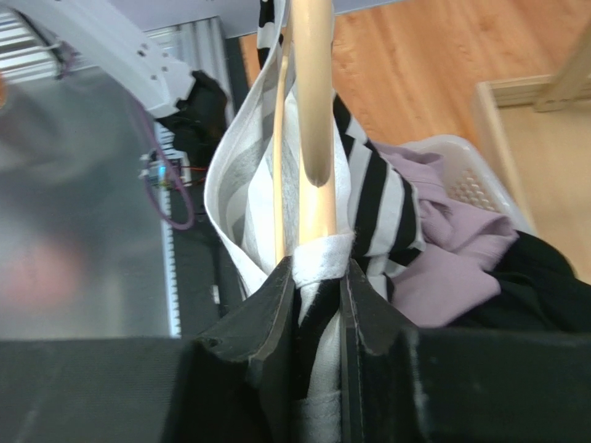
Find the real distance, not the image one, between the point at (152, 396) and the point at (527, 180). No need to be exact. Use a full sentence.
Measured in 3D, the distance from the point at (152, 396) to the point at (527, 180) is 62 centimeters.

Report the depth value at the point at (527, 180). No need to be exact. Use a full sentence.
The point at (527, 180) has a depth from the camera of 55 centimeters.

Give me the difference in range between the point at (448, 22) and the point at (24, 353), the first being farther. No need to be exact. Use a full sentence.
Along the optical axis, the point at (448, 22) is offset behind the point at (24, 353) by 65 centimeters.

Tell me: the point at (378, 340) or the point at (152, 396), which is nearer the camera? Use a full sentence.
The nearer to the camera, of the point at (378, 340) and the point at (152, 396), is the point at (152, 396).

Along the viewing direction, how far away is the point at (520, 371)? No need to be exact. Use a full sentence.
The z-distance from the camera to the point at (520, 371) is 3 centimeters.

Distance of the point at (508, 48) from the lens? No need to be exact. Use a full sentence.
Relative to the camera, the point at (508, 48) sits at a depth of 65 centimeters.

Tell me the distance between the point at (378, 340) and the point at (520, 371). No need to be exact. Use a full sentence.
Going straight from the point at (378, 340) to the point at (520, 371) covers 4 centimeters.

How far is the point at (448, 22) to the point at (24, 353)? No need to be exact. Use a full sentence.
The distance separating the point at (448, 22) and the point at (24, 353) is roughly 81 centimeters.

